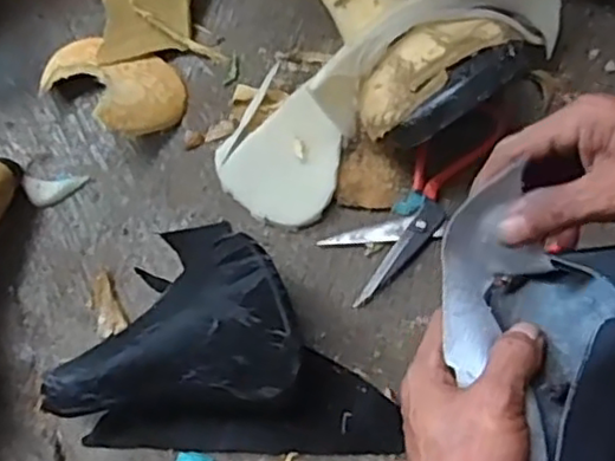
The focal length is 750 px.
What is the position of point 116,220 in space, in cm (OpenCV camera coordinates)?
(-16.3, -0.9, 64.8)

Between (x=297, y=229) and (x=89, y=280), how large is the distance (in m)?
0.180

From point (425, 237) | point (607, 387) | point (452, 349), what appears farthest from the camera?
point (425, 237)

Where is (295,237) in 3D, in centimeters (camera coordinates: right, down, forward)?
(-1.0, 0.6, 63.6)

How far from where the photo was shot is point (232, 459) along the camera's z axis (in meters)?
0.605

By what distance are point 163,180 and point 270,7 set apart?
186mm

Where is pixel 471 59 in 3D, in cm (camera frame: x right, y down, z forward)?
(12.2, -12.8, 55.8)

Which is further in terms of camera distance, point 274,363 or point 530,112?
point 530,112

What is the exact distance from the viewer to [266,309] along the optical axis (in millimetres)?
552

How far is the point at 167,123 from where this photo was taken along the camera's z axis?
2.124 ft

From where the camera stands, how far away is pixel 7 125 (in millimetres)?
669

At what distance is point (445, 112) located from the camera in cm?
55.4

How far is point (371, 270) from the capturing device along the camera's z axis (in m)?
0.626

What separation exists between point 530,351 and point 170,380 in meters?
0.288

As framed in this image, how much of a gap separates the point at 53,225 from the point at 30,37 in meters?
0.174

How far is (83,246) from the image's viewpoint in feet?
2.120

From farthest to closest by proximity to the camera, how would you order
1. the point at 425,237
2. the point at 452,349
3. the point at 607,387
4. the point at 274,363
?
1. the point at 425,237
2. the point at 274,363
3. the point at 452,349
4. the point at 607,387

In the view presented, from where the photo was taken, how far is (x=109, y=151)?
0.661m

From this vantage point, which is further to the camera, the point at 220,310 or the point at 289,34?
the point at 289,34

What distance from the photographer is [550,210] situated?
38.5 cm

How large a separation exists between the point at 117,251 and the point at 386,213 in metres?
0.229

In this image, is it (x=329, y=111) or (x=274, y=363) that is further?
(x=329, y=111)

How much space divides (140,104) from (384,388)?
31.0 cm
